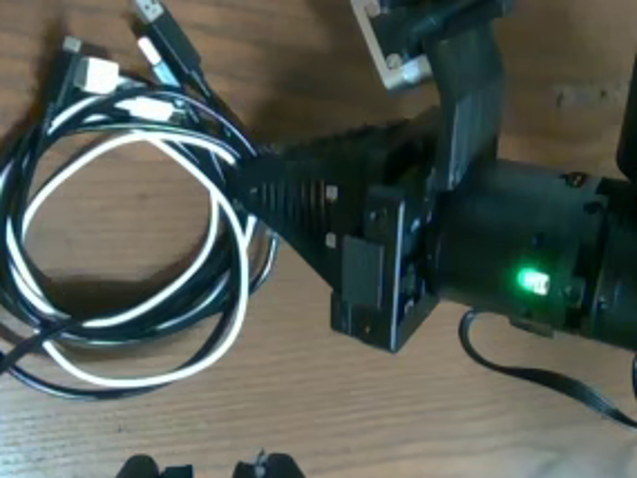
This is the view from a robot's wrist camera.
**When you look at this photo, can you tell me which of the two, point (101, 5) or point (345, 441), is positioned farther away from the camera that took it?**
Point (345, 441) is further away.

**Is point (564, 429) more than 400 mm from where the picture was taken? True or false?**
True.

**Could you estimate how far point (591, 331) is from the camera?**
Maybe 253 mm.

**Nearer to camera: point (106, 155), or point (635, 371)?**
Point (106, 155), it seems.

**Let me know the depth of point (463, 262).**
Approximately 264 mm.

